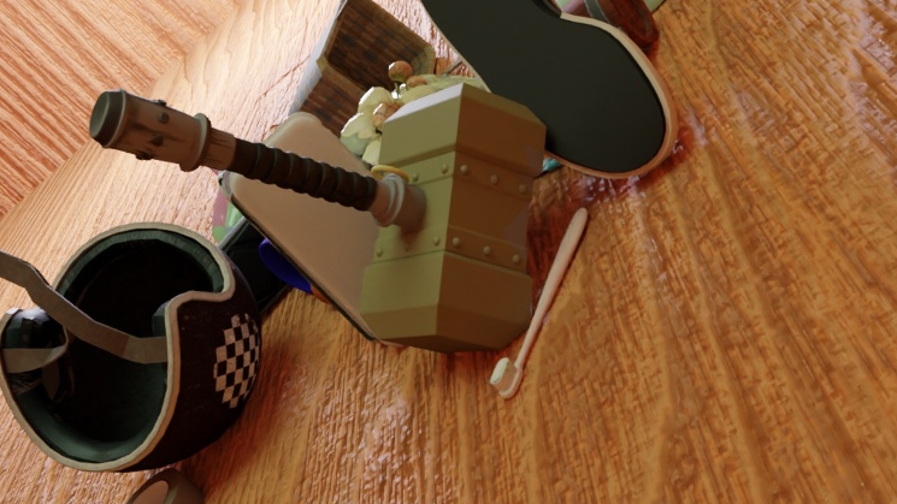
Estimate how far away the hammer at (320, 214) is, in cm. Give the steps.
Opposite edges: (90, 131), (544, 131)
True size across the view ≈ 32.0 cm
Size in pixels = 544 - 90 = 454 px
Focal length ≈ 1100 px
Depth = focal length × true size / size in pixels = 1100 × 32.0 / 454 = 77.5 cm
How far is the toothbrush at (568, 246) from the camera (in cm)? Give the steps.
Opposite edges: (580, 207), (499, 396)
True size across the view ≈ 15.0 cm
Size in pixels = √((580 - 499)² + (396 - 207)²) = 206 px
Depth = focal length × true size / size in pixels = 1100 × 15.0 / 206 = 80.1 cm
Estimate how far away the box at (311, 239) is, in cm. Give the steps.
Opposite edges: (221, 182), (377, 338)
True size across the view ≈ 18.5 cm
Size in pixels = √((377 - 221)² + (338 - 182)²) = 221 px
Depth = focal length × true size / size in pixels = 1100 × 18.5 / 221 = 92.1 cm
